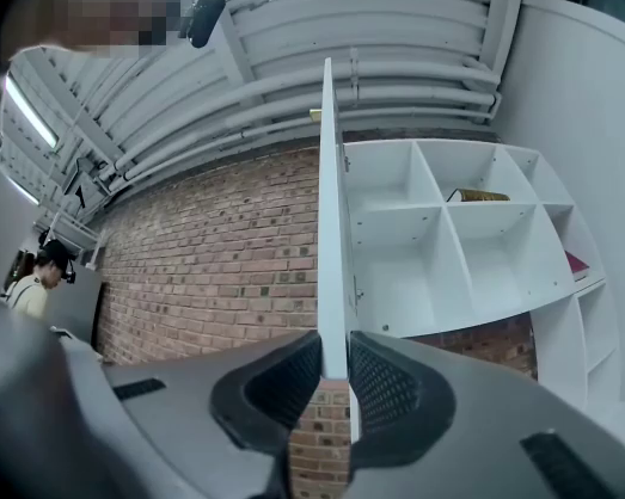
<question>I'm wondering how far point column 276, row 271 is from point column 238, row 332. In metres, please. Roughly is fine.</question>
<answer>0.32</answer>
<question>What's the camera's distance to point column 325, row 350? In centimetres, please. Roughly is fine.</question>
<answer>10</answer>
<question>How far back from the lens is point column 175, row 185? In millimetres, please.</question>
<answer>1439</answer>
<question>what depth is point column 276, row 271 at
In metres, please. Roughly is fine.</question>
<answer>0.81</answer>
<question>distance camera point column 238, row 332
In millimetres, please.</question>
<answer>734</answer>
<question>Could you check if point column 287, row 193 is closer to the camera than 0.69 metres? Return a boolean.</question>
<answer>False</answer>
